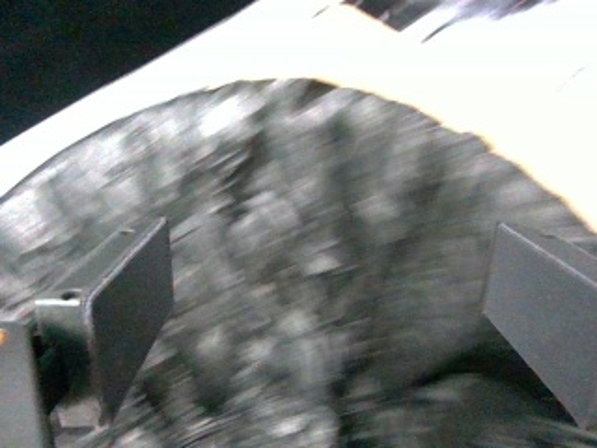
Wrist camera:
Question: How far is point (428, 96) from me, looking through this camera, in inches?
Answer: 20.0 inches

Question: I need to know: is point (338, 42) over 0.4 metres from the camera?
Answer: yes

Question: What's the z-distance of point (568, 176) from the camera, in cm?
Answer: 42.7 centimetres

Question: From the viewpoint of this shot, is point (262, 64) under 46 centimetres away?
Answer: no

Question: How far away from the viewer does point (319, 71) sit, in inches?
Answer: 21.9 inches

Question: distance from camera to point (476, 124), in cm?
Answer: 47.6 centimetres

